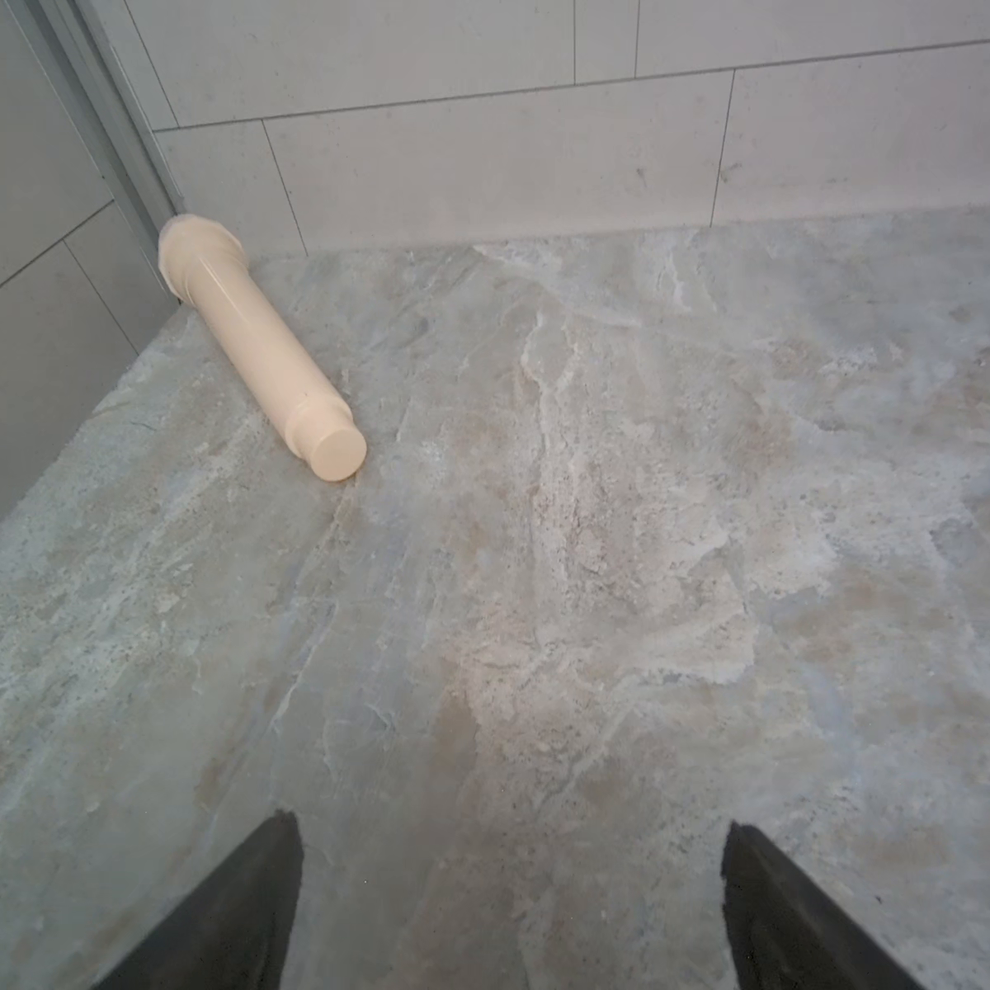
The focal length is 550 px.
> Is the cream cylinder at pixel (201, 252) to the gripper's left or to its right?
left
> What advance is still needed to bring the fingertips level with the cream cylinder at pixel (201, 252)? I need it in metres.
approximately 0.293 metres
